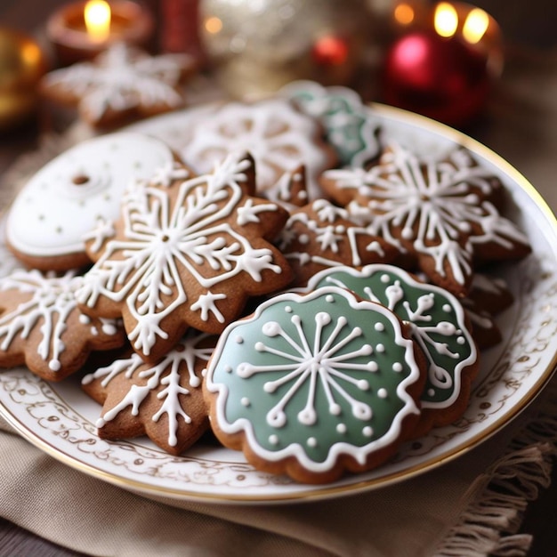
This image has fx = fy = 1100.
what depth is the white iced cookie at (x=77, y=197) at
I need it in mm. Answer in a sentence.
The camera is separated from the white iced cookie at (x=77, y=197) by 446 millimeters.
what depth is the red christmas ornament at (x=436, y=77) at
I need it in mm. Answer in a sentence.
The camera is separated from the red christmas ornament at (x=436, y=77) by 543 millimeters.
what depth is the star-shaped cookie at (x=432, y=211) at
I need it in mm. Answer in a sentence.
The camera is separated from the star-shaped cookie at (x=432, y=211) by 426 millimeters.
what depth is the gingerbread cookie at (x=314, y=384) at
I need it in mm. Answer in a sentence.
The camera is separated from the gingerbread cookie at (x=314, y=384) by 366 millimeters.
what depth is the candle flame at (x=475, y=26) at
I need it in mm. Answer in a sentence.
The camera is separated from the candle flame at (x=475, y=26) by 591 millimeters.
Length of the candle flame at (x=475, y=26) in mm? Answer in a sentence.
The overall length of the candle flame at (x=475, y=26) works out to 19 millimeters.
